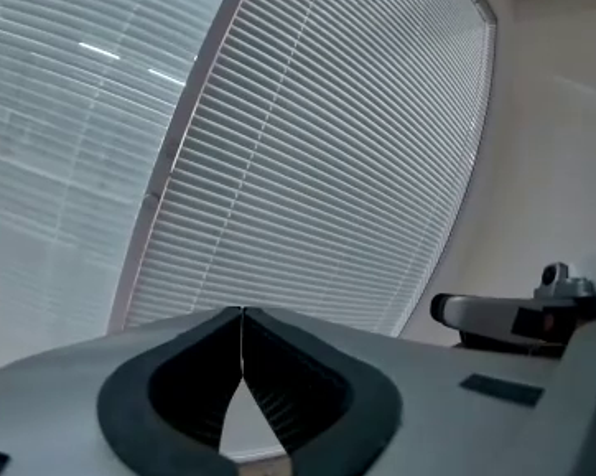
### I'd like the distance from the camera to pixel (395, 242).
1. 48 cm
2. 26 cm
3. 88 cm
3

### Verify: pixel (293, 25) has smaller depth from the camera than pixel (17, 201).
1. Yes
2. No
2

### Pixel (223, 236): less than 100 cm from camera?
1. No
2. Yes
2

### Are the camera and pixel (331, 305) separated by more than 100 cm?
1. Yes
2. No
2

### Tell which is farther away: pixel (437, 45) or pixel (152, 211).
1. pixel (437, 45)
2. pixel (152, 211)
1

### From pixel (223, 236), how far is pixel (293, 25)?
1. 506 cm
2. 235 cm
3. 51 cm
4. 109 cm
3

